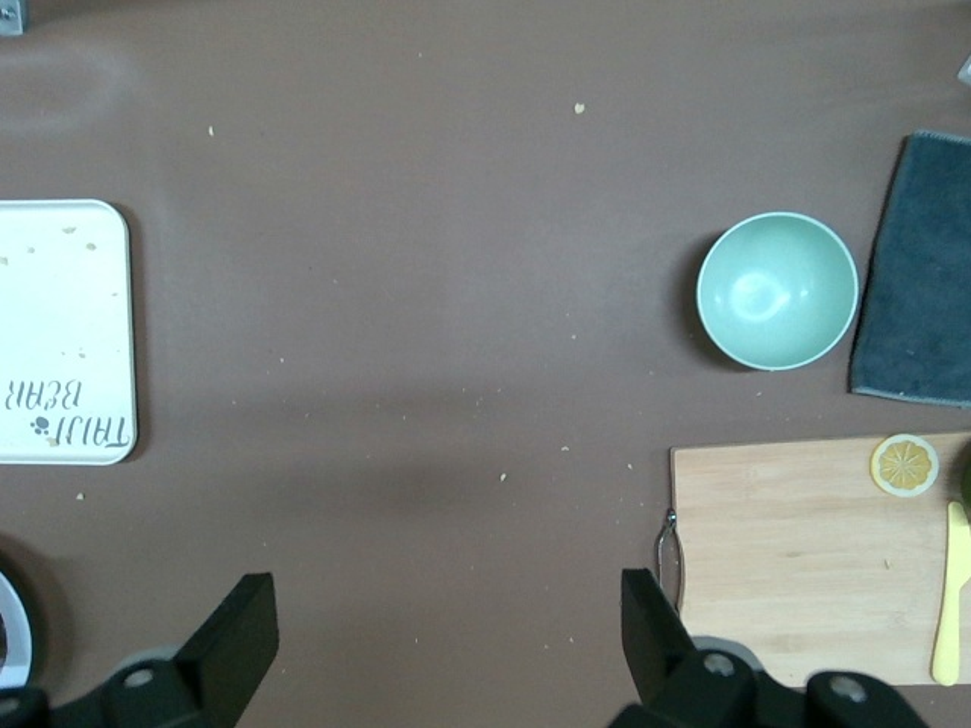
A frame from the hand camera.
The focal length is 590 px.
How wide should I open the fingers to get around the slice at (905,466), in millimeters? I'd estimate 60 mm.
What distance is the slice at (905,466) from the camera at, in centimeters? 53.3 cm.
